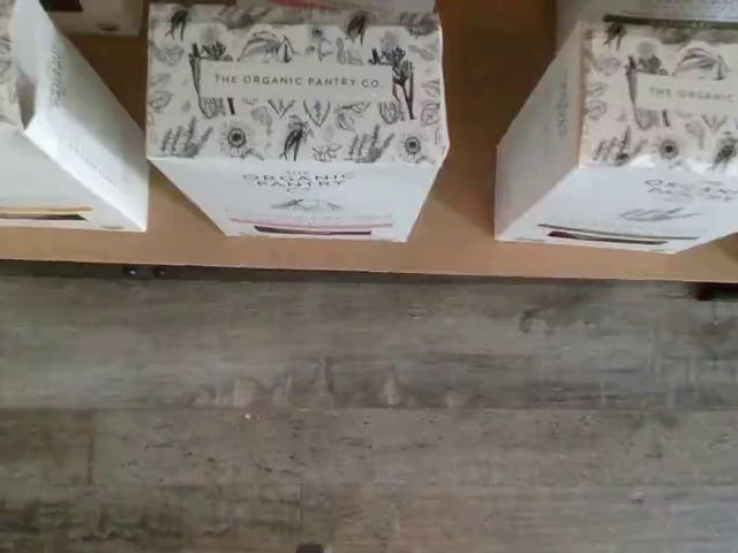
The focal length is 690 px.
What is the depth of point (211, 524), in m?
0.500
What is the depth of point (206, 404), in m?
0.512
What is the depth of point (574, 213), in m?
0.366
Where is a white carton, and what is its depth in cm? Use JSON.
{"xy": [73, 160], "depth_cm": 32.7}
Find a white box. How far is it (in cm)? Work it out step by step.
Position in the image: (295, 121)
Endpoints: (148, 118), (445, 127)
Size in the image = √((445 − 148)² + (127 − 118)²) = 297 px
Actual size ≈ 12.0 cm
Distance = focal length × actual size / size in the image = 690 × 12.0 / 297 = 27.9 cm
